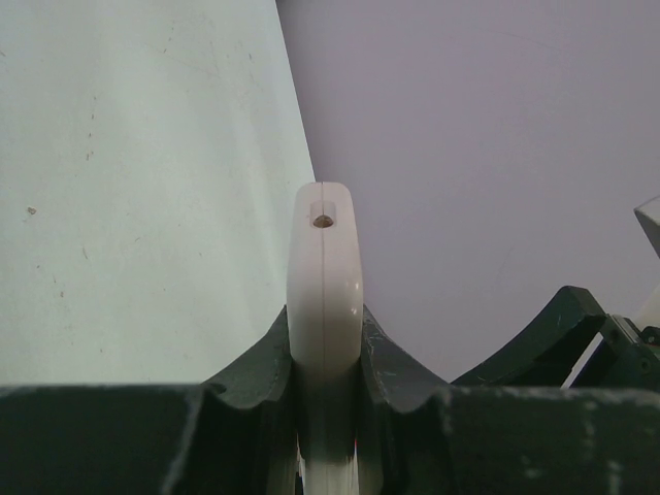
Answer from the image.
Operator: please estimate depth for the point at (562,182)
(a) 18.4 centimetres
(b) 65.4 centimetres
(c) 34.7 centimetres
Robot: b
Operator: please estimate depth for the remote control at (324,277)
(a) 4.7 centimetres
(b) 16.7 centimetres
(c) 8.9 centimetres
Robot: c
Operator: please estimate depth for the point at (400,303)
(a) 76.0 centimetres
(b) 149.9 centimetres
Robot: a
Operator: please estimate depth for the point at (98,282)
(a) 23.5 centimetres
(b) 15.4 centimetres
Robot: a
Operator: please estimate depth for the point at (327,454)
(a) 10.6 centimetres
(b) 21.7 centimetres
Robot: a
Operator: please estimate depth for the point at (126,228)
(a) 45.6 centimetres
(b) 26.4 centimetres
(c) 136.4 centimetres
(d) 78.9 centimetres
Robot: b
